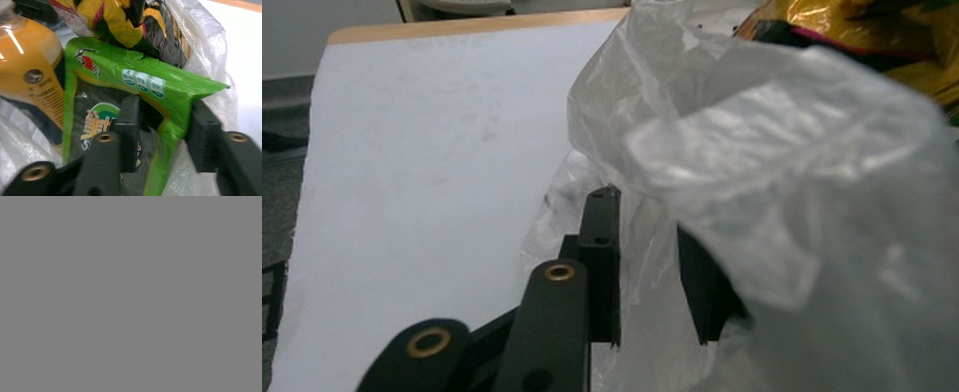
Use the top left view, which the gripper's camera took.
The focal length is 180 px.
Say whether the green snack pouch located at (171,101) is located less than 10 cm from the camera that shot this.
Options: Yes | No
Yes
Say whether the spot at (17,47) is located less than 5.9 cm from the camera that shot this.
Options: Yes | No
No
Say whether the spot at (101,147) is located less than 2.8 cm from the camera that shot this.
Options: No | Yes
No
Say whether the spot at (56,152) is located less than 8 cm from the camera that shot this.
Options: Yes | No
No
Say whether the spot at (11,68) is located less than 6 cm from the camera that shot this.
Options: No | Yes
No
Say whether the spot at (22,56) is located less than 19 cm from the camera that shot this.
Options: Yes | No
Yes
